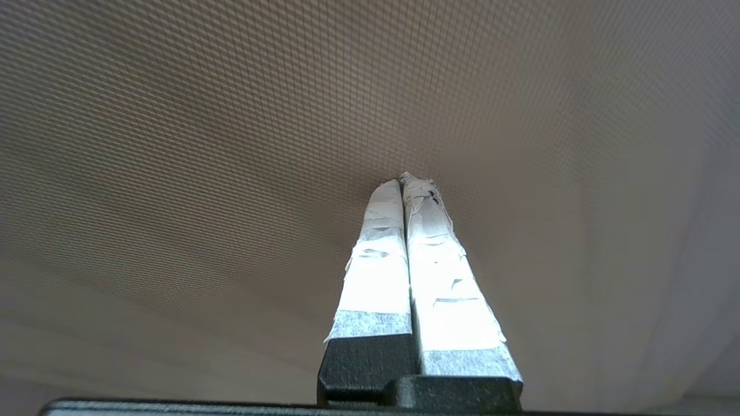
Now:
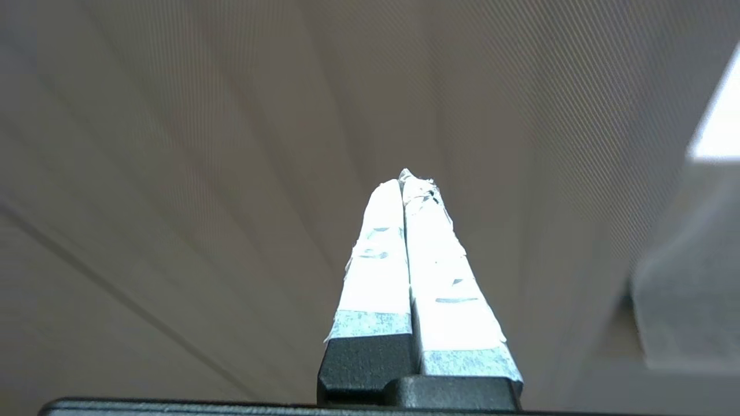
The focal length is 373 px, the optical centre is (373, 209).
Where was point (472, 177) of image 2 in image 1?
[590, 137]
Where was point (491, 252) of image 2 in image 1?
[612, 219]
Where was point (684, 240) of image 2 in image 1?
out of view
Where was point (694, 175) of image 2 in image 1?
out of view
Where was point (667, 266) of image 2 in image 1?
out of view
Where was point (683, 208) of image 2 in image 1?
out of view
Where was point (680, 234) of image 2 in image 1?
out of view
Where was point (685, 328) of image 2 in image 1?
out of view
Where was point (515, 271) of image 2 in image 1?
[644, 237]
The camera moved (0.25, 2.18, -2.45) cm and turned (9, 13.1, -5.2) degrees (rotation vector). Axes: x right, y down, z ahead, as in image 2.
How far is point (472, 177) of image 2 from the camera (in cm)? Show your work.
Same point in image 1: (590, 137)
Lens distortion: small
Without the rotation = (590, 137) rotated by (-9, -13.1, 5.2) degrees = (488, 215)
Shift in y = 215 − 177 = 38 px
Pixels from centre = 215 − 209 = 6 px
Depth = (focal length × move down − pixels from centre × move ahead) ÷ shift = (373 × 2.18 − 6 × (-2.45)) ÷ 38 = (813.14 − (-14.7)) ÷ 38 = 827.84 ÷ 38 = 21.8 cm
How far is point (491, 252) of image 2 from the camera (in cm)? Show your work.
Same point in image 1: (612, 219)
Lens distortion: small
Without the rotation = (612, 219) rotated by (-9, -13.1, 5.2) degrees = (505, 290)
Shift in y = 290 − 252 = 38 px
Pixels from centre = 290 − 209 = 81 px
Depth = (focal length × move down − pixels from centre × move ahead) ÷ shift = (373 × 2.18 − 81 × (-2.45)) ÷ 38 = (813.14 − (-198.45)) ÷ 38 = 1011.59 ÷ 38 = 26.6 cm
